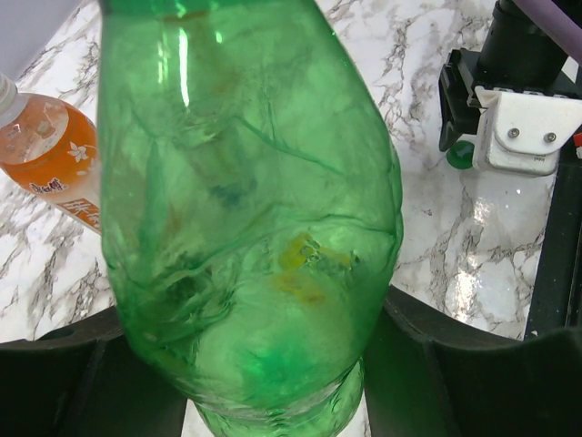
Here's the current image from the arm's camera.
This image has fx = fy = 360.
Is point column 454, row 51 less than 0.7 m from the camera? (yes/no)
yes

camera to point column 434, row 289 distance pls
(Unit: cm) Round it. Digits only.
33

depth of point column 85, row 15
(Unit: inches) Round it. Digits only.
22

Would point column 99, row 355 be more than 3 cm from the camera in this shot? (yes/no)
yes

